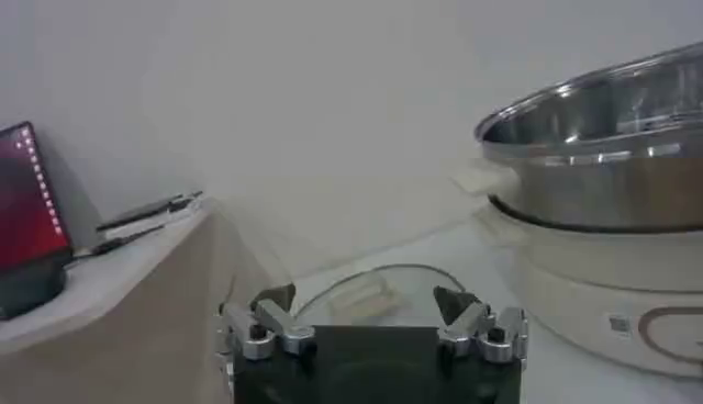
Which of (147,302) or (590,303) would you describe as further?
(147,302)

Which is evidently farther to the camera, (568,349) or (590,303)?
(568,349)

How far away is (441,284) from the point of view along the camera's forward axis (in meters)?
0.54

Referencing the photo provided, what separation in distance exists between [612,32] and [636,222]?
0.50 metres

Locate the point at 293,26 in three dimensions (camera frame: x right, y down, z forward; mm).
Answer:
(-91, -289, 594)

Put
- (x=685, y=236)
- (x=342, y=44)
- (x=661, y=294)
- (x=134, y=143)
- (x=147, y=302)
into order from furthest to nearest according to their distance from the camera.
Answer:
(x=147, y=302), (x=134, y=143), (x=342, y=44), (x=661, y=294), (x=685, y=236)

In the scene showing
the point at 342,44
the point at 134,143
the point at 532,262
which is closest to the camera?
the point at 532,262

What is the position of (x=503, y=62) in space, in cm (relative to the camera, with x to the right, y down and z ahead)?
(25.9, -23.6, 60.5)

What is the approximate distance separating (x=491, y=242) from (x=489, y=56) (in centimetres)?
39.2

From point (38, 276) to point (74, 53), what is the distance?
1.265ft

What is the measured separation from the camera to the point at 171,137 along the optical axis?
65.5 cm

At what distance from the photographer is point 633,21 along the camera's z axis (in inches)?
22.92

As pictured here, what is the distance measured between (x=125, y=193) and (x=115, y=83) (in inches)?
7.92

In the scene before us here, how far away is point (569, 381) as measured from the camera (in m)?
0.33

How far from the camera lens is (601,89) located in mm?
443

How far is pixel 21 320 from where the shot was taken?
413 millimetres

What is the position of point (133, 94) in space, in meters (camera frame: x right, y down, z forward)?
(-0.379, -0.189, 0.633)

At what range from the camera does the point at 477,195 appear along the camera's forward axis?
0.32 meters

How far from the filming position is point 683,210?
0.762 ft

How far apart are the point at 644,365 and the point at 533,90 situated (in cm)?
46.4

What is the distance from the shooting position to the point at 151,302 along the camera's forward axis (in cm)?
76.2

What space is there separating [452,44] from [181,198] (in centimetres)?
54.4

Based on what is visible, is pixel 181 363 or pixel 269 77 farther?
pixel 181 363
